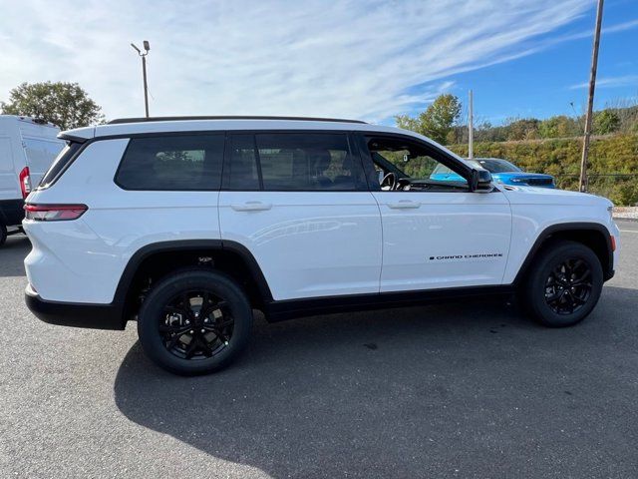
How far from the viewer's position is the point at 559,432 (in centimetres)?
238

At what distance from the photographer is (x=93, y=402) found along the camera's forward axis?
2.78m

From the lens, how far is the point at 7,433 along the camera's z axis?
2.45 metres

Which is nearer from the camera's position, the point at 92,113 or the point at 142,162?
the point at 142,162

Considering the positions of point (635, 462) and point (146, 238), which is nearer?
point (635, 462)

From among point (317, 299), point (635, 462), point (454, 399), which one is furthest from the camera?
point (317, 299)

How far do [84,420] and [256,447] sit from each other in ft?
3.78

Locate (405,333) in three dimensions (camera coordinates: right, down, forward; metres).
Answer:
(0.80, 0.88, 3.83)

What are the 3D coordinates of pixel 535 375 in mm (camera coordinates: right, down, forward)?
(1583, 994, 3010)

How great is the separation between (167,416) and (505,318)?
3.24 meters

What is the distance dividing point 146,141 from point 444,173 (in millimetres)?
2605

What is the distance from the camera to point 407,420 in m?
2.52

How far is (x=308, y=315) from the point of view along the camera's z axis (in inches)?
131

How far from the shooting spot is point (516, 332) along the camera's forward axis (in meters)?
3.79

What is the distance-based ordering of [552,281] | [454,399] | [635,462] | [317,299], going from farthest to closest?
[552,281], [317,299], [454,399], [635,462]

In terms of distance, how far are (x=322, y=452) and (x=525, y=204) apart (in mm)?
2697

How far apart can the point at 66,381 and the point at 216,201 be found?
1.75 m

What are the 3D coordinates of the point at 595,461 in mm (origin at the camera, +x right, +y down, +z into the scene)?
(1439, 1154, 2145)

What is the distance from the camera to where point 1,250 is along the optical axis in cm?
838

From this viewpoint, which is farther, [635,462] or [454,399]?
[454,399]

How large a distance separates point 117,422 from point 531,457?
7.91ft

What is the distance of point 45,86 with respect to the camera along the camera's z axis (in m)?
34.1

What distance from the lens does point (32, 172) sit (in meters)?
8.27
